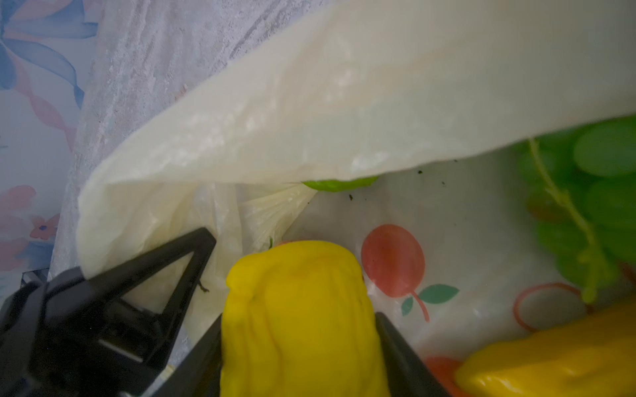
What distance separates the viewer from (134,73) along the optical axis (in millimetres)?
272

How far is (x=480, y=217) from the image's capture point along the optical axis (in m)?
0.135

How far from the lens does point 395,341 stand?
75 millimetres

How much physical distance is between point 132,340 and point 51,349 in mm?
30

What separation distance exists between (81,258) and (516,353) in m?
0.219

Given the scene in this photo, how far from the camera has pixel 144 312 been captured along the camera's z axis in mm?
125

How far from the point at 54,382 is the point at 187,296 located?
58 mm

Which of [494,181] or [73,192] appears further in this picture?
[73,192]

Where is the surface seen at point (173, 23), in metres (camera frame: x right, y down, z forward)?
(-0.145, -0.182, 0.247)

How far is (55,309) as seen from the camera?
9.7 centimetres

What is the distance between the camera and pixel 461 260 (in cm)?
13.7

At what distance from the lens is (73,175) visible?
325 millimetres

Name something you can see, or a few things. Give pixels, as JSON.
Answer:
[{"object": "ridged yellow fruit", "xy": [296, 309]}]

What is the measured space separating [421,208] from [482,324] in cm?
7.2

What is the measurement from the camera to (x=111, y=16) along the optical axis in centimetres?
29.5

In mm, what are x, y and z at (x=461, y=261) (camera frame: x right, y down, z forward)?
(97, 36, 137)

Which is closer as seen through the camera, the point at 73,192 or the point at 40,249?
the point at 73,192

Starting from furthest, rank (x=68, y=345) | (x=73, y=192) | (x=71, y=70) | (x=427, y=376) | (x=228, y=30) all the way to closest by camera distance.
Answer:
(x=71, y=70), (x=73, y=192), (x=228, y=30), (x=68, y=345), (x=427, y=376)
